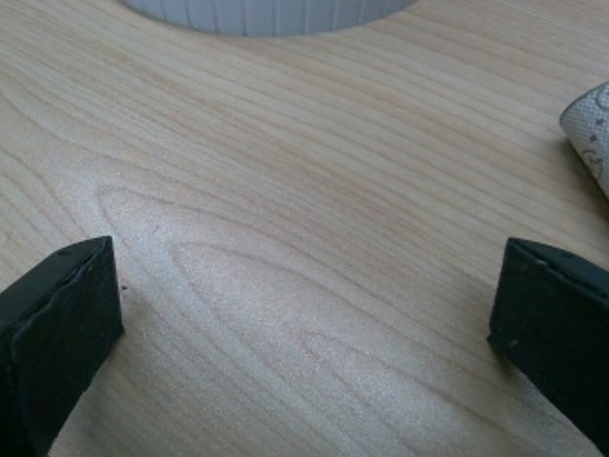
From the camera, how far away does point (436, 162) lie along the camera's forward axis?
4.80 inches

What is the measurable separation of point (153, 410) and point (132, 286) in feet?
0.10

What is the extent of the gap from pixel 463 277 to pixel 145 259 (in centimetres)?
7.9

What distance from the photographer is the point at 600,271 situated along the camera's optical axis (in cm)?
7.4

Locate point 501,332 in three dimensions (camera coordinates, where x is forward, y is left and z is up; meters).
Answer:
(0.093, -0.042, -0.022)

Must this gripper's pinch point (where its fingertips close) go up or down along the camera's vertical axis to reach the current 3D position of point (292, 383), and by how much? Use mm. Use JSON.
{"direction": "down", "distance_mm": 25}

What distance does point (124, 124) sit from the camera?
0.398 ft

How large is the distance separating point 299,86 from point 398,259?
0.212ft

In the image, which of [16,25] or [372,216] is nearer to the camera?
[372,216]

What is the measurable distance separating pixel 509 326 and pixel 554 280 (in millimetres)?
15

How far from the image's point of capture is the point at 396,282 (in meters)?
0.10

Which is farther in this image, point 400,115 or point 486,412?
point 400,115

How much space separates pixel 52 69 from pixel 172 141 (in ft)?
0.18

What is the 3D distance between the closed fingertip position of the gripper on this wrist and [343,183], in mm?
24

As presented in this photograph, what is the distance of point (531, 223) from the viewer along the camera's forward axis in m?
0.11

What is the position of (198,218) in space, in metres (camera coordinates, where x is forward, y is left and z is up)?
(0.108, 0.028, 0.003)

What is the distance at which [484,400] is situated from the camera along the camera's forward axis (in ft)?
0.30

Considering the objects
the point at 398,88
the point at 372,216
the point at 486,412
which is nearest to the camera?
the point at 486,412

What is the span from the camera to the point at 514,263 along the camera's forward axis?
82mm

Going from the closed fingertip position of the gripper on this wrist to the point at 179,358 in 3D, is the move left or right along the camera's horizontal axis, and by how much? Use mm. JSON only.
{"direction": "left", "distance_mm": 27}

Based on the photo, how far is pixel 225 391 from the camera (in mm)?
89

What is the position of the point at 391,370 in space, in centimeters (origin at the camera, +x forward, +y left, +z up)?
(9.4, -1.9, -3.1)

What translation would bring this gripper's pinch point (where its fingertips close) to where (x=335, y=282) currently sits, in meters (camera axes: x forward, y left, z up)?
(-0.010, -0.009, -0.005)

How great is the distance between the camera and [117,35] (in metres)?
0.14

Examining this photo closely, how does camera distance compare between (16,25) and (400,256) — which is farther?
(16,25)

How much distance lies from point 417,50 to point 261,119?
6.1 cm

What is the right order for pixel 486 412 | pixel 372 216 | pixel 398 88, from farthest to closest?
pixel 398 88 → pixel 372 216 → pixel 486 412
